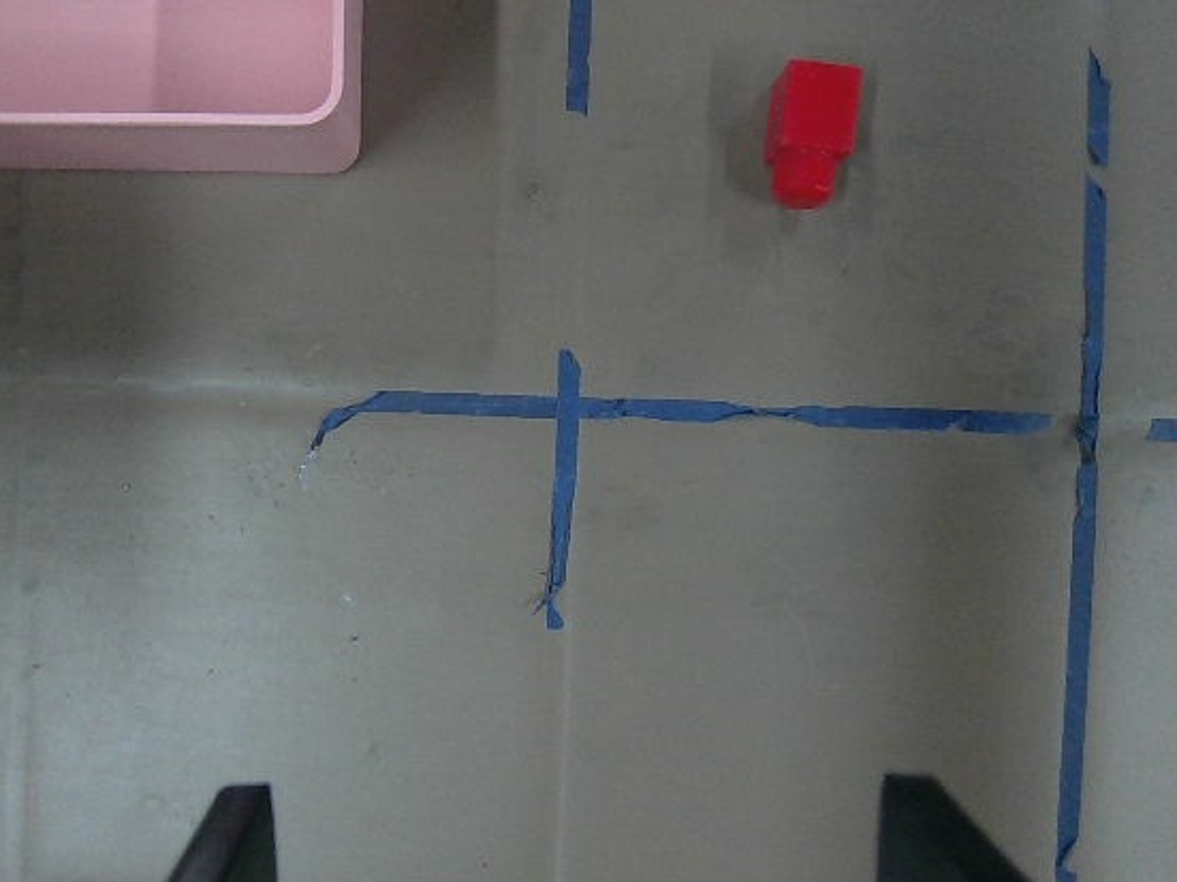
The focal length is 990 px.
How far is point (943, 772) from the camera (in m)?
0.457
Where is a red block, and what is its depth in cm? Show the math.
Position in the image: (810, 129)
Edges: (804, 207), (820, 61)
Size in the image = √((820 − 804)² + (207 − 61)²) = 147 px
Actual size ≈ 6.1 cm
Depth = focal length × actual size / size in the image = 990 × 6.1 / 147 = 41.1 cm
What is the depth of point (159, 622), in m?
0.460
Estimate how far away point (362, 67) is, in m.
0.450
